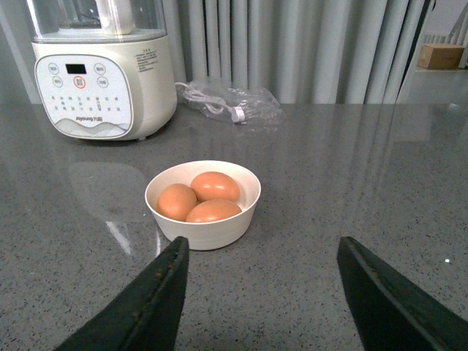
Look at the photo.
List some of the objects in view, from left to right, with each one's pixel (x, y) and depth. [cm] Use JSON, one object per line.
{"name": "white kitchen appliance", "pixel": [104, 68], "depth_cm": 41.8}
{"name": "brown egg", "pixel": [176, 201], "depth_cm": 28.9}
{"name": "brown egg", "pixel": [207, 186], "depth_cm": 31.5}
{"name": "brown egg", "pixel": [209, 210], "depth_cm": 26.9}
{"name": "white bowl", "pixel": [213, 235], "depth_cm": 26.4}
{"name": "cable in plastic bag", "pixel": [213, 97], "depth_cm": 63.7}
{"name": "grey curtain", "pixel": [301, 51], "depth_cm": 67.2}

